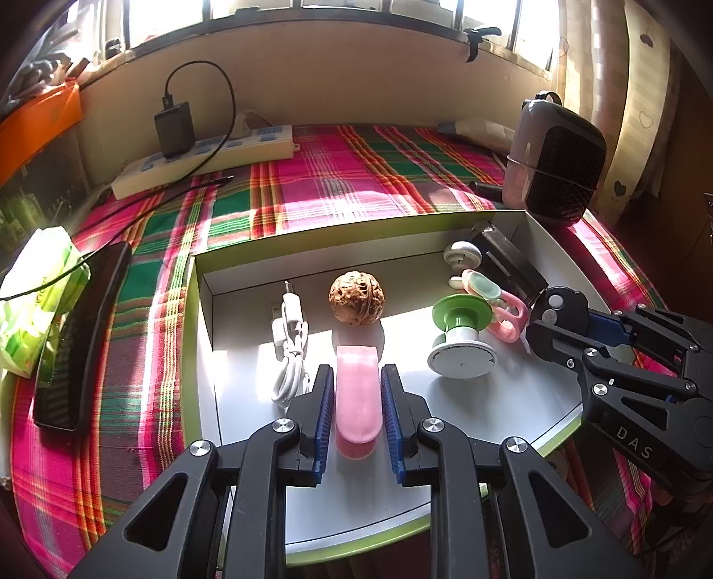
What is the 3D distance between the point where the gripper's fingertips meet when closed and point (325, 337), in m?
0.027

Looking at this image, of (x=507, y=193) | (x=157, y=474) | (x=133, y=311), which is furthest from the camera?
(x=507, y=193)

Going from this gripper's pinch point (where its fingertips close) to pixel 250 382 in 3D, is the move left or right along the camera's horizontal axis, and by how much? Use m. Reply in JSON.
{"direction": "left", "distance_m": 0.052}

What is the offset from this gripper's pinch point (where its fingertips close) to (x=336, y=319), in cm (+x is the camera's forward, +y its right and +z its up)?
(2.1, -1.1, 2.6)

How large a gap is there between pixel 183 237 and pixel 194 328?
0.404 feet

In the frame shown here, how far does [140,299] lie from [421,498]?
209 millimetres

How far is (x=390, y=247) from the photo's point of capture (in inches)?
6.82

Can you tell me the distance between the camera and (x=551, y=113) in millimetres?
154

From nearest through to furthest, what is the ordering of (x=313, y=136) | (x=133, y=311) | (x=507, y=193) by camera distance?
(x=133, y=311) → (x=507, y=193) → (x=313, y=136)

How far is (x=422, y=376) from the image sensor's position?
0.134m

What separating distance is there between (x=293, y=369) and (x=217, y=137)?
0.341 m

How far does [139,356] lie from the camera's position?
0.416 ft

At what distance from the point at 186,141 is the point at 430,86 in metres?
0.405

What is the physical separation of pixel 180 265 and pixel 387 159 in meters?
0.261

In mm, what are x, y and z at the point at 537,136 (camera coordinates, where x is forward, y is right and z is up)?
(173, 163, 150)

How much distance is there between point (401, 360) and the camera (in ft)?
0.458

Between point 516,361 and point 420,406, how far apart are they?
9.1cm

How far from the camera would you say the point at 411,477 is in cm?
6.5

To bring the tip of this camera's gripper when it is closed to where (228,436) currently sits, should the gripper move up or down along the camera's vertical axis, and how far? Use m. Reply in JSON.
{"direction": "down", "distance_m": 0.027}

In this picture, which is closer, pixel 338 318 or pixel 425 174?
pixel 338 318

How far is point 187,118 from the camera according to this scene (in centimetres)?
24.1

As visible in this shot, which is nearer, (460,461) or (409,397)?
(460,461)

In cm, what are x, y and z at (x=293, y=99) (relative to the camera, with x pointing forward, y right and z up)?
(34.2, -10.0, 32.3)

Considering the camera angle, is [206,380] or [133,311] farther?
[133,311]

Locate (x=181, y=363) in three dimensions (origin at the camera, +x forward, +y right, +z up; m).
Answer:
(0.091, -0.069, -0.024)

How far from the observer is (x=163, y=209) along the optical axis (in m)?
0.222

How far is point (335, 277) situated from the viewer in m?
0.171
